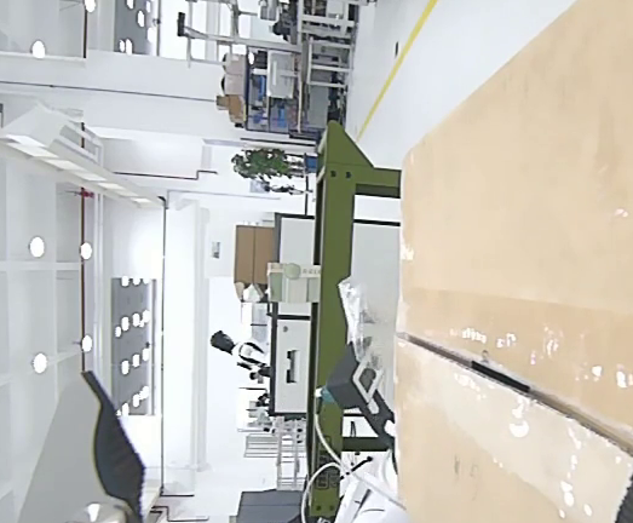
Prompt: Of point (623, 211) and point (130, 372), is the latter farther from the camera? Yes or no?
Response: yes

Prompt: In three-dimensional space, how far apart are point (85, 285) and point (52, 114)?
Response: 2.25m

Prompt: Compared with point (52, 114), is point (471, 281) closer to the camera? Yes or no?
Response: yes

Prompt: How far from point (623, 211) is point (130, 372)?
Response: 7.35m

